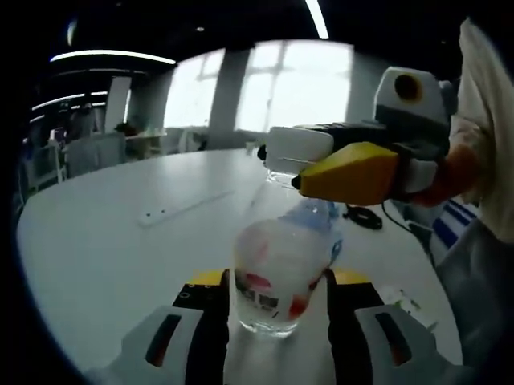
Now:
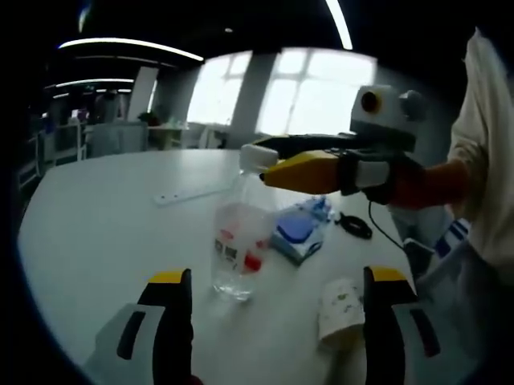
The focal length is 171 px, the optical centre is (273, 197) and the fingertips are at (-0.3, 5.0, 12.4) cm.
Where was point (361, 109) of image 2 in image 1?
[396, 96]
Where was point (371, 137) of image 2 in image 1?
[410, 129]
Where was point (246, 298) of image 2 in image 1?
[290, 332]
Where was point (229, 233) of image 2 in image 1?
[263, 281]
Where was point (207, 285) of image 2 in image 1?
[235, 322]
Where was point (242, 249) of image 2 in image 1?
[285, 296]
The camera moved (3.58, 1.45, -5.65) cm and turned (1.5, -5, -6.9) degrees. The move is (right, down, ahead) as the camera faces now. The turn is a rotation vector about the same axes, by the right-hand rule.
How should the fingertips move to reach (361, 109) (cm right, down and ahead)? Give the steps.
Same point in image 1: (396, 96)
Lens distortion: too large to triangulate
Estimated depth ~ 15.1 cm
Right of the camera ~ 9.7 cm
Down from the camera ~ -9.7 cm
From the fingertips = (right, down, depth) - fingertips = (9.7, -9.7, 15.1) - (-0.3, 5.0, 12.4) = (10.0, -14.7, 2.7) cm
If I closed now, would that point be between the fingertips? no
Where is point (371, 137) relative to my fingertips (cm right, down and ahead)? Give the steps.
Same point in image 1: (410, 129)
Lens distortion: too large to triangulate
Estimated depth ~ 15.3 cm
Right of the camera ~ 10.5 cm
Down from the camera ~ -6.5 cm
From the fingertips = (right, down, depth) - fingertips = (10.5, -6.5, 15.3) - (-0.3, 5.0, 12.4) = (10.8, -11.5, 2.9) cm
If I closed now, would that point be between the fingertips? no
